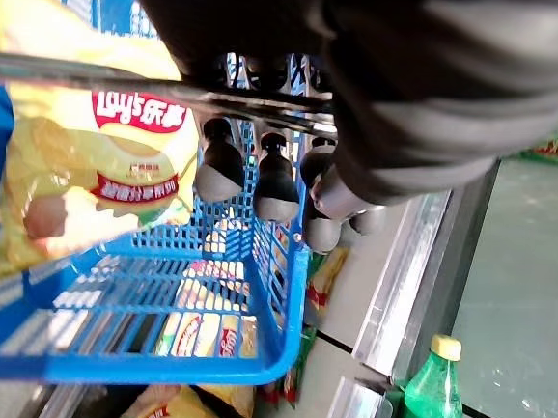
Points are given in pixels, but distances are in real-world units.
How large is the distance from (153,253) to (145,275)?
44 mm

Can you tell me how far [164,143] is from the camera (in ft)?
0.895

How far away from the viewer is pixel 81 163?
0.245m

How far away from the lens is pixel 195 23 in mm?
72

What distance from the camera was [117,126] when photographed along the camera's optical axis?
0.253m

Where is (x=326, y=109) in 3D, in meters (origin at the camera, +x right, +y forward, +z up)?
(0.018, 0.117, 0.037)

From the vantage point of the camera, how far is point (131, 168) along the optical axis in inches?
10.38

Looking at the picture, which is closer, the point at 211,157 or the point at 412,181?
the point at 412,181

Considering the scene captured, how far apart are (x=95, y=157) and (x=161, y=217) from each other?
0.082 m

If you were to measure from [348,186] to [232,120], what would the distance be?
0.066 metres

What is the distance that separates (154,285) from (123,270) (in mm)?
50

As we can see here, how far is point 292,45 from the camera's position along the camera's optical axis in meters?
0.073

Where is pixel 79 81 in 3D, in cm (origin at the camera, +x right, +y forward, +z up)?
(-6.5, 10.0, 4.1)

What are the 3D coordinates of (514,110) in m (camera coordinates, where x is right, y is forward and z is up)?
(0.039, 0.051, 0.016)

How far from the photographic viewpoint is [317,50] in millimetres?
74

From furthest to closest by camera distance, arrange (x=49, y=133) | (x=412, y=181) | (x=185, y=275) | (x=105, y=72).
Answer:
1. (x=185, y=275)
2. (x=49, y=133)
3. (x=105, y=72)
4. (x=412, y=181)

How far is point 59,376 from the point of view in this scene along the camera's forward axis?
0.210 metres

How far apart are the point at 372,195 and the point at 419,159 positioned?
19 millimetres

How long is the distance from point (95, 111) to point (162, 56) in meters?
0.072

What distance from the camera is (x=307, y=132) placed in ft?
0.412

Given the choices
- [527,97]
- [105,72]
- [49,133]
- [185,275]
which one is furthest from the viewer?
[185,275]

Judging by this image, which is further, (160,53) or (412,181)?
(160,53)

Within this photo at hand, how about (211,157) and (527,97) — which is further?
(211,157)
